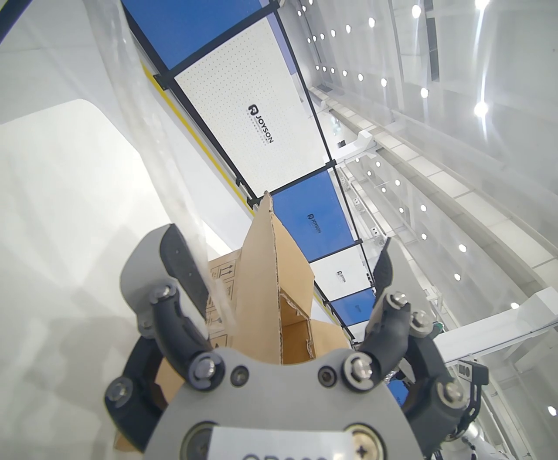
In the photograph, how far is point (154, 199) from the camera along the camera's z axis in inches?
16.62

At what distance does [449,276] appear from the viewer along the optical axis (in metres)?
7.627

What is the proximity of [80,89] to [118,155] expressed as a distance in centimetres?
119.0

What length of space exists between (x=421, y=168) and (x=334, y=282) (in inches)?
253.59

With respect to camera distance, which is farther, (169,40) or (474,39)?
(474,39)

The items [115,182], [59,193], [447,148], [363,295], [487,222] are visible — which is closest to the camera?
[59,193]

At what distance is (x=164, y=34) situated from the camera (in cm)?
154.6

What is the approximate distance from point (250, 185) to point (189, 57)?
4.231ft

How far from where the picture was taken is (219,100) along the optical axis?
6.186 ft

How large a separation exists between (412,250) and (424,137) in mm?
4417

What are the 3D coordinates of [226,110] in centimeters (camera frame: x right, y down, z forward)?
(-55.7, -113.7, 194.3)

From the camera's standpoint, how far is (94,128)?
1.131 feet

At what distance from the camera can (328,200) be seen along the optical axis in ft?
8.905

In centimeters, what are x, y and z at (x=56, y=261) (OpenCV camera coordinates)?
(-27.7, 3.8, 23.5)

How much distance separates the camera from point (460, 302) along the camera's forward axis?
708.7 centimetres

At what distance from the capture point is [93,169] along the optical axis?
319 mm

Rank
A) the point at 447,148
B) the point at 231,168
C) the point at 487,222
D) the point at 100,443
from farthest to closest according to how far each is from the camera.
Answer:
the point at 447,148
the point at 487,222
the point at 231,168
the point at 100,443

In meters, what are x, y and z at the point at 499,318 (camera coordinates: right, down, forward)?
(5.590, 2.312, 4.971)

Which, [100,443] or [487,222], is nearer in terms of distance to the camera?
[100,443]

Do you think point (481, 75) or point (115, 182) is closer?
point (115, 182)

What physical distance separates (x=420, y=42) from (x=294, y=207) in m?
7.440

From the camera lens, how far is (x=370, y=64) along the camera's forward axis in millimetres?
8299

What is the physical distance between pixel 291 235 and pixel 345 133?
831.3 cm
